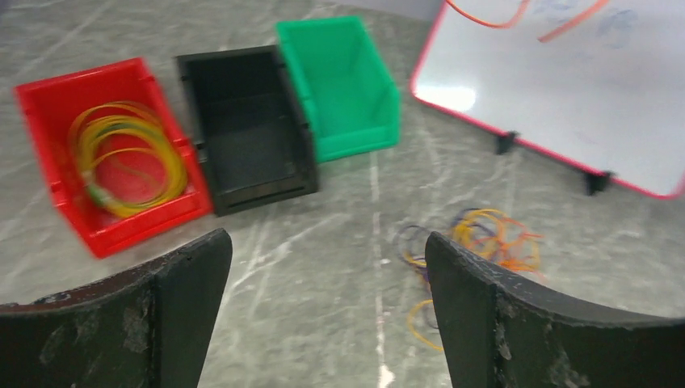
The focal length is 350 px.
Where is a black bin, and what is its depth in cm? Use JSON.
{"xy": [246, 125], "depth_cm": 45.6}
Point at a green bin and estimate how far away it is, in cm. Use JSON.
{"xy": [340, 85], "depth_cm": 51.6}
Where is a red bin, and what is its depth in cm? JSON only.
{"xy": [48, 105], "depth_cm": 35.1}
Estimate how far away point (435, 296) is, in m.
0.133
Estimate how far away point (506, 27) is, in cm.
48.8
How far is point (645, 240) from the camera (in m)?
0.515
